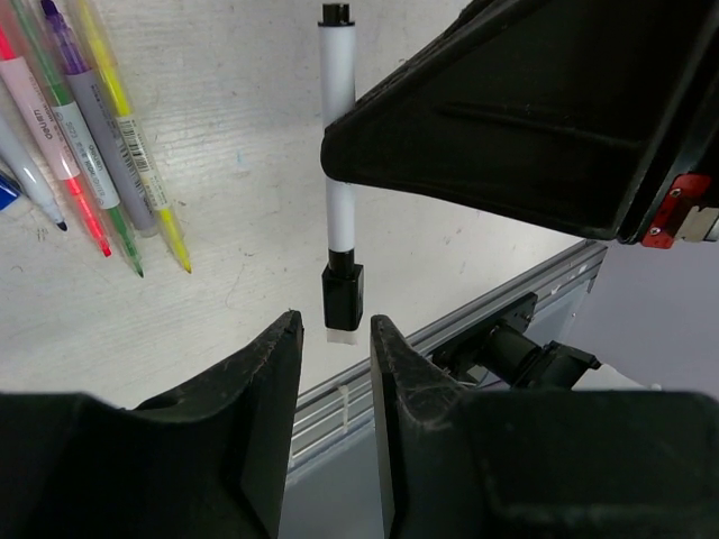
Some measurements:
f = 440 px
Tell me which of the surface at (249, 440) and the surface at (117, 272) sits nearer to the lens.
The surface at (249, 440)

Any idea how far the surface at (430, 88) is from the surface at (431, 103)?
0.4cm

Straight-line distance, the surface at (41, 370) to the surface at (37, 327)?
2.7cm

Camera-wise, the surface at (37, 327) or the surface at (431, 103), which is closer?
The surface at (431, 103)

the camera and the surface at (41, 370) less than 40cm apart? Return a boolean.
True

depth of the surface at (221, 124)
23.1cm

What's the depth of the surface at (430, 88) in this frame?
10.8cm

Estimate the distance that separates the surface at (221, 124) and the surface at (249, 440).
19.6cm

